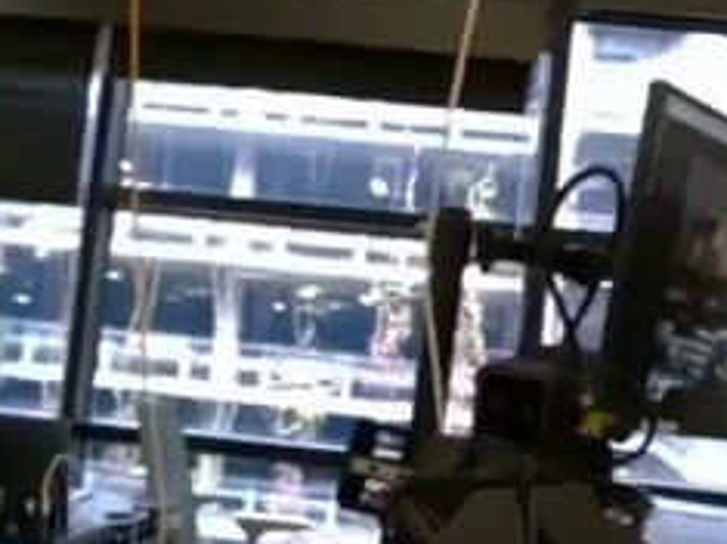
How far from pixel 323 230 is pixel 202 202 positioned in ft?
1.387

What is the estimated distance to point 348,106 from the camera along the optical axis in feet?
11.451

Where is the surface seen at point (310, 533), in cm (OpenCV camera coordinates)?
(-17.0, 86.2, 325.6)

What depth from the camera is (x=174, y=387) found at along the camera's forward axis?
3.408 m

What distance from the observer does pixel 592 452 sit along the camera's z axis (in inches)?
22.38

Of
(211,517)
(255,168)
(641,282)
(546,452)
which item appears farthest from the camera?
(255,168)

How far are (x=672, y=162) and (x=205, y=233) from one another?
2.588 meters

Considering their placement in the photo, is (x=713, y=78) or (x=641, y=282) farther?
(x=713, y=78)

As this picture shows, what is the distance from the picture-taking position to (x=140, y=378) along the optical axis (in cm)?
342.2

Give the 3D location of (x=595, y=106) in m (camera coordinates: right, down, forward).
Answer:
(0.804, -0.566, 3.465)

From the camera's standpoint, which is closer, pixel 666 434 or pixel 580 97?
pixel 666 434

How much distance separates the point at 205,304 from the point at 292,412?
0.473 meters

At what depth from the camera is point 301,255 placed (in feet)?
11.312

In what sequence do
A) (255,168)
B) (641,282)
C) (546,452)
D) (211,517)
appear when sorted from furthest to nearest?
1. (255,168)
2. (211,517)
3. (641,282)
4. (546,452)

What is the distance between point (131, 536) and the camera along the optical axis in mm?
2423

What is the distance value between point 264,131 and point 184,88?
31.3 cm

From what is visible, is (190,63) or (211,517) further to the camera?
(190,63)

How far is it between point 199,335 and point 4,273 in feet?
2.264

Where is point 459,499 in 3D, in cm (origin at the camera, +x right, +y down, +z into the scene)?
(5.4, 12.7, 54.8)

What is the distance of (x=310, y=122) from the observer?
349.8 cm

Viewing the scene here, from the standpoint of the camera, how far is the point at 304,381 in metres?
3.382

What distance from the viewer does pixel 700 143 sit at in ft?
3.495

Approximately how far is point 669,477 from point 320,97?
5.791 feet
